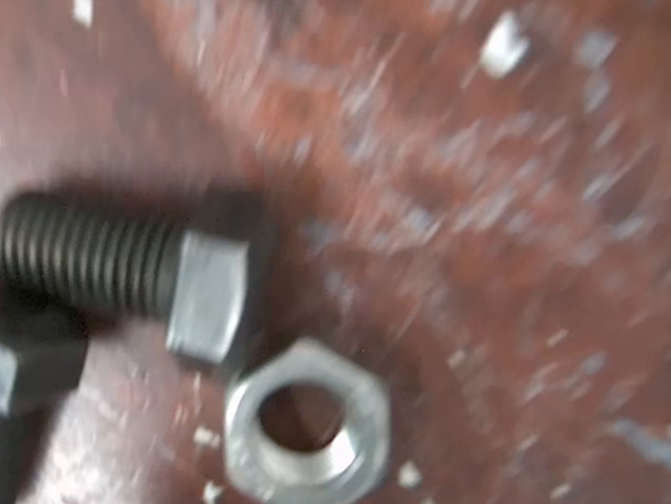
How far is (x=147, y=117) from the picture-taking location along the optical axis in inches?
4.18

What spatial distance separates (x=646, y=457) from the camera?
0.121 m

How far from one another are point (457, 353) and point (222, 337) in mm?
44

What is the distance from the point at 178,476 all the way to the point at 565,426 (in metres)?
0.063

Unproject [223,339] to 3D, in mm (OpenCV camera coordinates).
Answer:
(-15, 11, 87)

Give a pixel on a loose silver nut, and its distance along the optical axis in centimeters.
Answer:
[308,446], 11.5 centimeters

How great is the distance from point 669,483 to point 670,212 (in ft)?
0.131

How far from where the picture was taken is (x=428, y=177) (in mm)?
112

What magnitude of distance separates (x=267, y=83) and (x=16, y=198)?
4.2 centimetres

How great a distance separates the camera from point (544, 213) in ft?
0.376

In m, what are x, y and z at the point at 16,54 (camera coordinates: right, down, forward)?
(-0.052, -0.030, 0.103)

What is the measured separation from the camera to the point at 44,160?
0.345 ft

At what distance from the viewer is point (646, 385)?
0.392 ft

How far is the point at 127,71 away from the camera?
10.5cm

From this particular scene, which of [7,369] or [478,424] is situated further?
[478,424]

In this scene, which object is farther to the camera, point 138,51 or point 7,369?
point 138,51

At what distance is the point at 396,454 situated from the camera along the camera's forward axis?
4.60 inches
